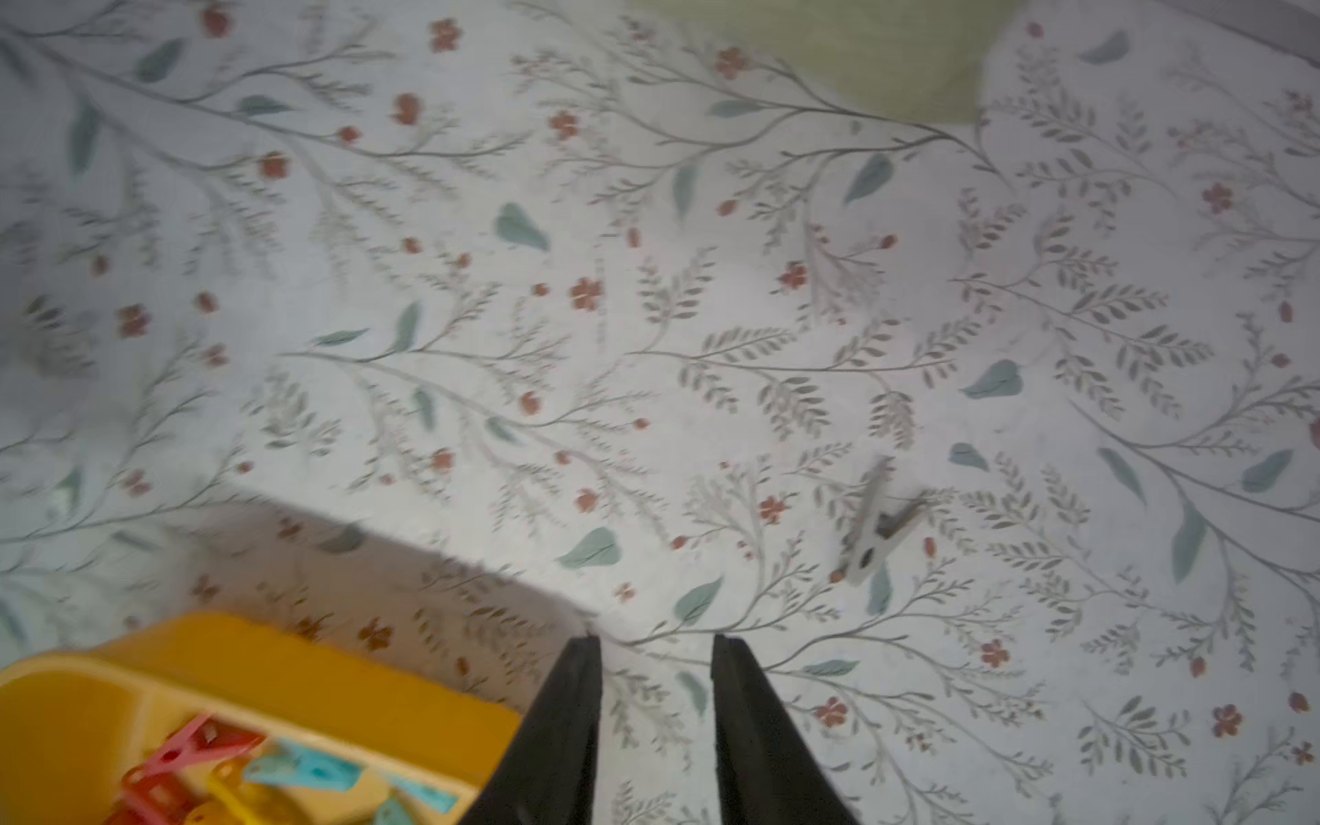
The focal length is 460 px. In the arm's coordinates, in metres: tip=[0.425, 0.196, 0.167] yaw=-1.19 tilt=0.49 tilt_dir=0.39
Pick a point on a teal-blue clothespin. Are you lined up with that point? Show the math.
Teal-blue clothespin: at (300, 766)
Going straight down, the gripper lands at: (657, 515)
Offset right in the image ≈ -0.178 m
Offset up in the image ≈ -0.117 m
Image right, in the arm's axes = (cos(yaw), sin(yaw)) = (cos(-1.19), sin(-1.19)) = (0.372, -0.928)
Image up, in the arm's axes = (-sin(yaw), cos(yaw)) = (0.928, 0.372)
Move = offset right × image right + offset up × image up = -0.178 × (0.372, -0.928) + (-0.117) × (0.928, 0.372) = (-0.175, 0.122) m
Target = tip + move = (0.425, 0.196) + (-0.175, 0.122) = (0.250, 0.318) m
Length of the move = √((-0.175)² + 0.122²) = 0.213 m
Lined up (within 0.02 m)? 0.213 ≥ 0.02, so no
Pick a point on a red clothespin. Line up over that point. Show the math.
Red clothespin: at (208, 740)
Going straight down, the gripper lands at: (657, 515)
Offset right in the image ≈ -0.228 m
Offset up in the image ≈ -0.108 m
Image right, in the arm's axes = (cos(yaw), sin(yaw)) = (cos(-1.19), sin(-1.19)) = (0.372, -0.928)
Image up, in the arm's axes = (-sin(yaw), cos(yaw)) = (0.928, 0.372)
Move = offset right × image right + offset up × image up = -0.228 × (0.372, -0.928) + (-0.108) × (0.928, 0.372) = (-0.185, 0.171) m
Target = tip + move = (0.425, 0.196) + (-0.185, 0.171) = (0.240, 0.367) m
Length of the move = √((-0.185)² + 0.171²) = 0.252 m
Lined up before the move (within 0.02 m)? 0.252 ≥ 0.02, so no
